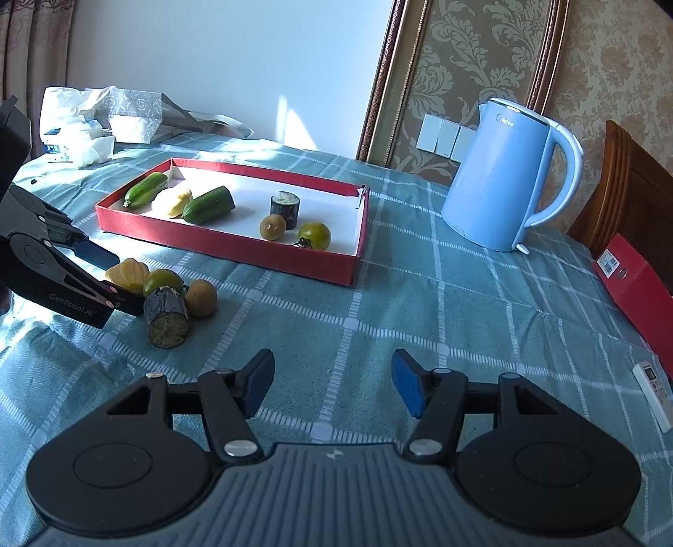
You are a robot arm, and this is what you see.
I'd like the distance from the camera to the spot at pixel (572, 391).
24.8 cm.
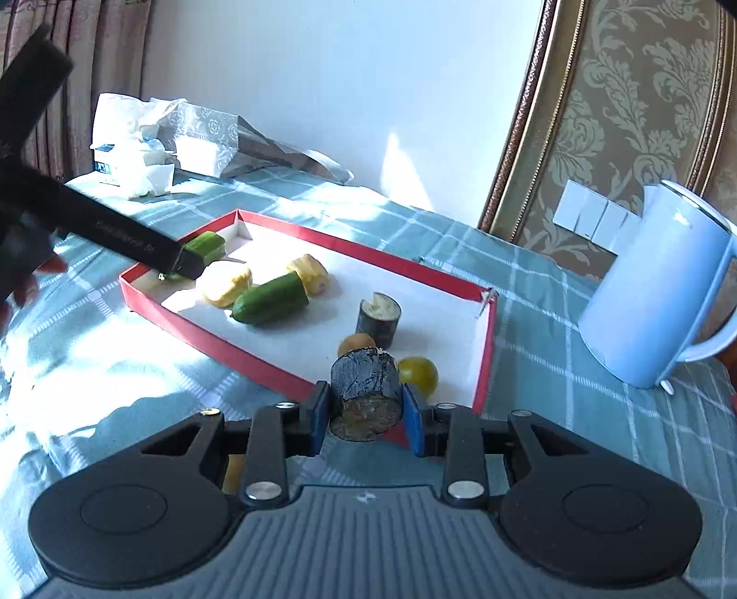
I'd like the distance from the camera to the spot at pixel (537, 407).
27.4 cm.
